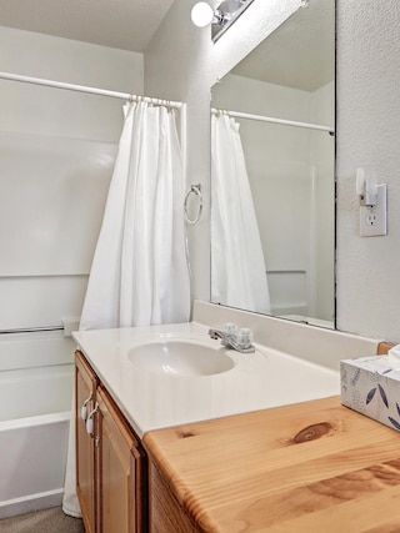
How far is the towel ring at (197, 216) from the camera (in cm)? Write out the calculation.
Edge pixels: (194, 183), (192, 225)
Physical size ≈ 19.6 cm
Apparent size = √((194 - 192)² + (225 - 183)²) = 42 px
Focal length ≈ 360 px
Distance = focal length × physical size / apparent size = 360 × 19.6 / 42 = 168.0 cm
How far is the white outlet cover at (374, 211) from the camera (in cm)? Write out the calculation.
Edge pixels: (376, 184), (376, 236)
Physical size ≈ 11.8 cm
Apparent size = 236 - 184 = 52 px
Distance = focal length × physical size / apparent size = 360 × 11.8 / 52 = 81.7 cm
